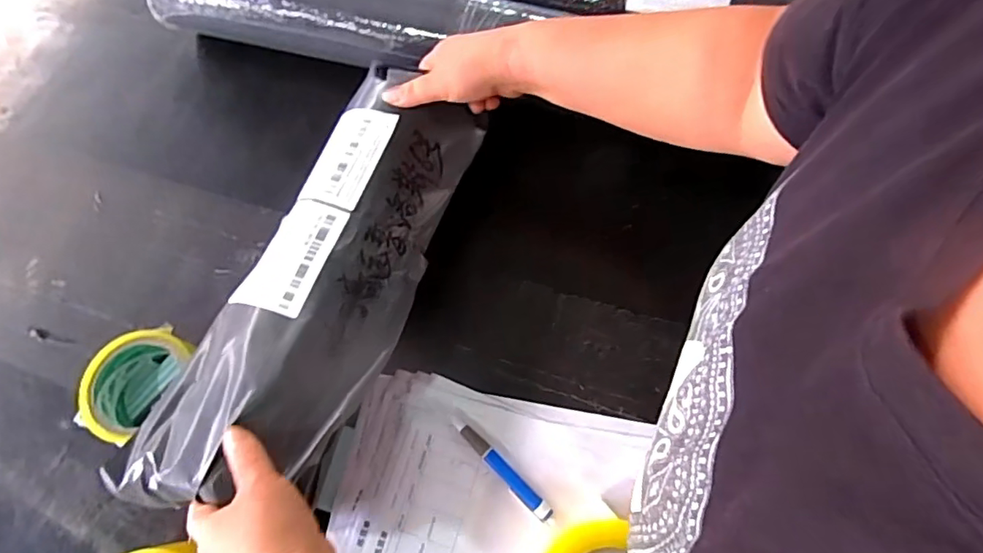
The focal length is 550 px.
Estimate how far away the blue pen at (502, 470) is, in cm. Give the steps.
Edges: (452, 415), (551, 520)
Actual size across the view ≈ 12.5 cm
Size in the image = √((551 - 452)² + (520 - 415)²) = 144 px
Depth = focal length · actual size / size in the image = 550 · 12.5 / 144 = 47.7 cm
